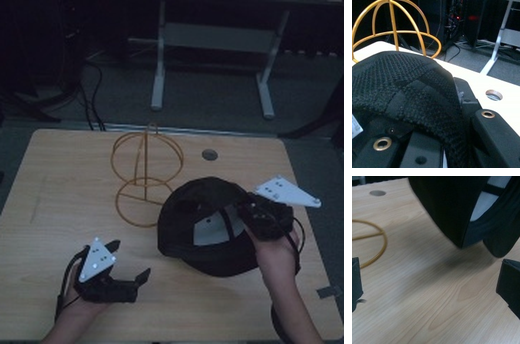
Please tell me the depth of the surface at (482,287) as seen from the camera. (Unit: m) Return JSON.
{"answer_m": 0.239}
Please tell me the depth of the surface at (484,312) as seen from the camera. (Unit: m) Return JSON.
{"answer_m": 0.208}
Please tell me the depth of the surface at (519,297) as seen from the camera. (Unit: m) Return JSON.
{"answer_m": 0.084}
Please tell me the depth of the surface at (354,316) as seen from the camera. (Unit: m) Return JSON.
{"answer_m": 0.165}
Please tell me the depth of the surface at (410,266) as seen from the camera. (Unit: m) Return JSON.
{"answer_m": 0.242}
Please tell me the depth of the surface at (460,263) as seen from the camera. (Unit: m) Return JSON.
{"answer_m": 0.271}
